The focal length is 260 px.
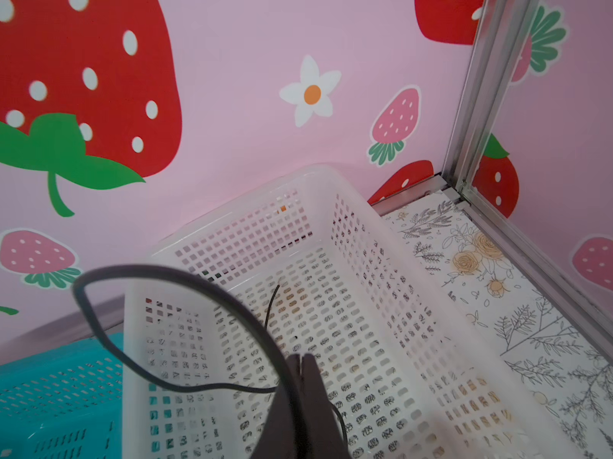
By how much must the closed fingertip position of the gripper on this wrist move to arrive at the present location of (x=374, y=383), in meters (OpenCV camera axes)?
(0.072, 0.099, 0.172)

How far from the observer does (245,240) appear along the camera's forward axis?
1.096 feet

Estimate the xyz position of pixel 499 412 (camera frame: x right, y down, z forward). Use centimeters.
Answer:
(13.1, 11.7, 18.2)

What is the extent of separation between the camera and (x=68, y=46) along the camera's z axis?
17.6 centimetres

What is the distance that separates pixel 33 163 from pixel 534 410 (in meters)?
0.409

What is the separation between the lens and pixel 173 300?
11.94 inches

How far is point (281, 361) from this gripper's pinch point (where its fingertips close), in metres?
0.020

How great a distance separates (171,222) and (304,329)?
0.201 metres

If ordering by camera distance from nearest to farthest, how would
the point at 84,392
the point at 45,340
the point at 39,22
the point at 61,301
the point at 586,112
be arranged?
1. the point at 39,22
2. the point at 586,112
3. the point at 84,392
4. the point at 61,301
5. the point at 45,340

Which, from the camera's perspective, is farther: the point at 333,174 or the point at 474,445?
the point at 333,174

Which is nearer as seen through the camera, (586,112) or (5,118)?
(5,118)

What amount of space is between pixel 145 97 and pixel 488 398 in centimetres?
34.2

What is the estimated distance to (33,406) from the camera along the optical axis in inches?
11.25

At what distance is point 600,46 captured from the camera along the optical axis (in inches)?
8.27

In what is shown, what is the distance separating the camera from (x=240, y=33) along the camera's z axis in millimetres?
205

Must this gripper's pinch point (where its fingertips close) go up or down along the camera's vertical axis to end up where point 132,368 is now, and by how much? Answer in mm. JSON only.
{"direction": "down", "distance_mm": 62}

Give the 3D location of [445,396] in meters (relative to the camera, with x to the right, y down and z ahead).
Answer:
(0.122, 0.137, 0.232)

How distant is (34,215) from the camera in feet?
0.817

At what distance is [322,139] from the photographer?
0.302 m

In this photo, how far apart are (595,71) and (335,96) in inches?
8.66

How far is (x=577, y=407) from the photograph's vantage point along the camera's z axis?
0.233 meters

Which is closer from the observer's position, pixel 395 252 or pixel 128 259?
pixel 395 252

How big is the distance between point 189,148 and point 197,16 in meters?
0.106

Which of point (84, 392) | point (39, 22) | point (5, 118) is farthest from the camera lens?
point (84, 392)

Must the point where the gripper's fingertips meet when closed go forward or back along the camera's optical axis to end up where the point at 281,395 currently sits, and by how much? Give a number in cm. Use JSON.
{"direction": "back", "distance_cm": 2.2}

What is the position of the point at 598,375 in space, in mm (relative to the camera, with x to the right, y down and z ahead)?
(263, 123, 241)

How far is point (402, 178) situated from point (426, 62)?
0.502 ft
